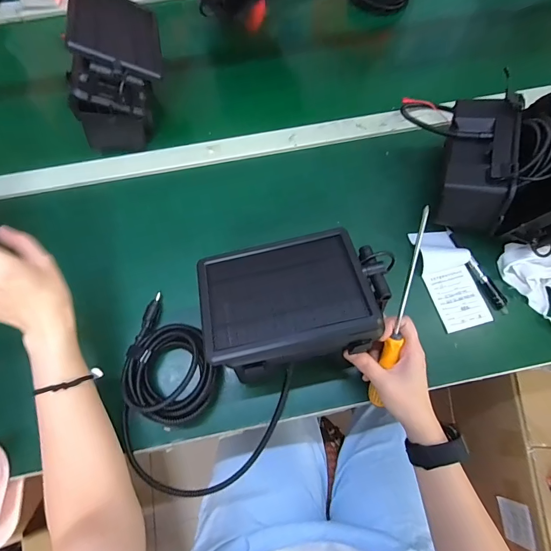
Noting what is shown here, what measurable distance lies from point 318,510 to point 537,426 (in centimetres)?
39.6

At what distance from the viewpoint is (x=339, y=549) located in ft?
1.578

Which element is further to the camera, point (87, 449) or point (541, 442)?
point (541, 442)

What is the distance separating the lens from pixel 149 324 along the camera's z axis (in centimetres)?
46.8

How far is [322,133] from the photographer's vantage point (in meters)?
0.594

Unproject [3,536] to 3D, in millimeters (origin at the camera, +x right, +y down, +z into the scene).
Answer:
(-320, 307, 417)

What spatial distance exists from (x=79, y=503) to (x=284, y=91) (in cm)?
83.4

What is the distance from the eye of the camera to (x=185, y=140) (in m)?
0.754

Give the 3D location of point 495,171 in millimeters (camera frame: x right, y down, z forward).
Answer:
(264, -124, 427)

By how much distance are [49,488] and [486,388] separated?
702 mm

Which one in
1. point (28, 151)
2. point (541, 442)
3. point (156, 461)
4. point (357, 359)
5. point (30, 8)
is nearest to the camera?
point (357, 359)

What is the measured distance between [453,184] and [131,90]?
43.6 cm

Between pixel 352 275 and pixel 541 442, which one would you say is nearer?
pixel 352 275

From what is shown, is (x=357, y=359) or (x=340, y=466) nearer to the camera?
(x=357, y=359)

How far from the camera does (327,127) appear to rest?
599 mm

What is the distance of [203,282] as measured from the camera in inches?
14.33

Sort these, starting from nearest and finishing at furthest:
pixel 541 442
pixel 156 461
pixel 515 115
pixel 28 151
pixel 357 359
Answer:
1. pixel 357 359
2. pixel 515 115
3. pixel 541 442
4. pixel 28 151
5. pixel 156 461

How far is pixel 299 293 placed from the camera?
1.151 ft

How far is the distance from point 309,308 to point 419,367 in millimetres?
161

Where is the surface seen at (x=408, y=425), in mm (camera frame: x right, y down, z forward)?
(149, 169, 399)

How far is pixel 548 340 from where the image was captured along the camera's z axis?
485 mm

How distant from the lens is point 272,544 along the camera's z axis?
0.487 m

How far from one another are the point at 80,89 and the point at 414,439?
0.607 metres
